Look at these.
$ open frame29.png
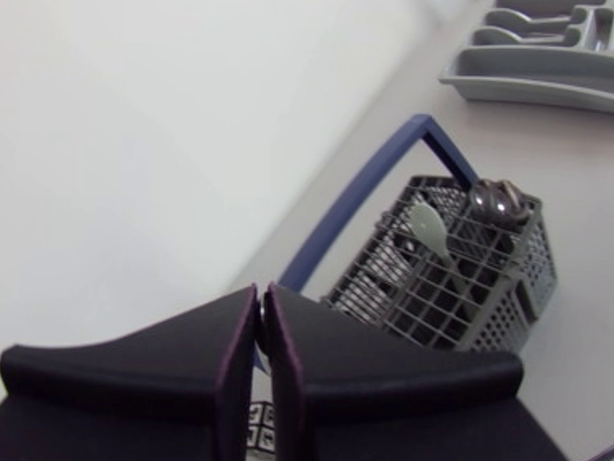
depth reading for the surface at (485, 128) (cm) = 49
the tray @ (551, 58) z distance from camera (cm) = 40
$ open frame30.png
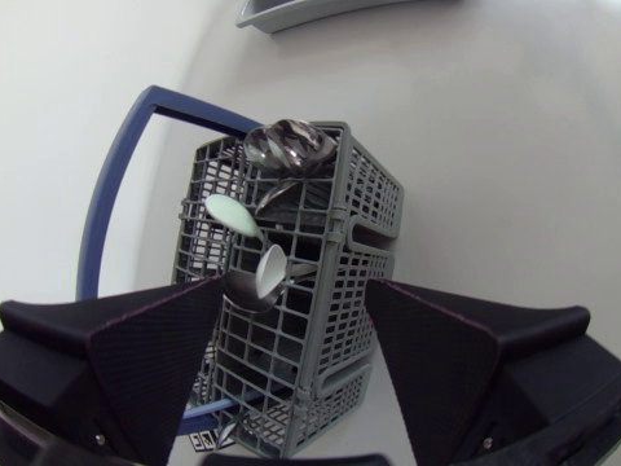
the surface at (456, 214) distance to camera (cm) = 22
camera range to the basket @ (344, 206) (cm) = 15
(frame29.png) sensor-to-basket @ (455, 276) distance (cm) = 25
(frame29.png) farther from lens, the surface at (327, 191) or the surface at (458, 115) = surface at (327, 191)
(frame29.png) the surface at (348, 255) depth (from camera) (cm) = 54
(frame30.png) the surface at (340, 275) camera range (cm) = 17
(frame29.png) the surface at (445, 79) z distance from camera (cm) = 52
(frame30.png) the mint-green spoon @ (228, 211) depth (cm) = 14
